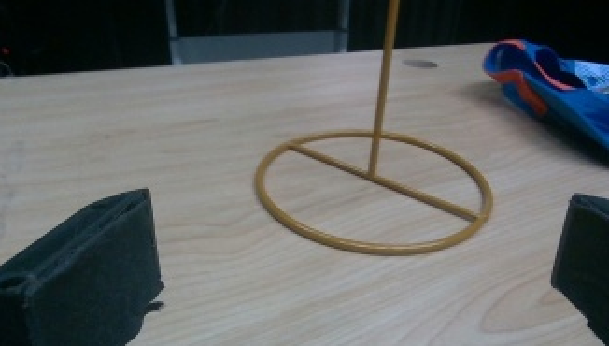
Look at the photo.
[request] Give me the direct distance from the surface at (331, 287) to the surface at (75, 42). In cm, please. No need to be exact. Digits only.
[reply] 173
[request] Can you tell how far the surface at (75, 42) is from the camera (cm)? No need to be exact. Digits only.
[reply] 157
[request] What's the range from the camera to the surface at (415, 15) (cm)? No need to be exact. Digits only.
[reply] 245
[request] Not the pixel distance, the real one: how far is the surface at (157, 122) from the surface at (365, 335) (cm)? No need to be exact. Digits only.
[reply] 27
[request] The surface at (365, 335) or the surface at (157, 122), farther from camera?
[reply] surface at (157, 122)
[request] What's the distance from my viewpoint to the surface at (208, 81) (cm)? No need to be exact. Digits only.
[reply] 47
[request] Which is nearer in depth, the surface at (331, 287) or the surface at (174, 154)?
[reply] surface at (331, 287)
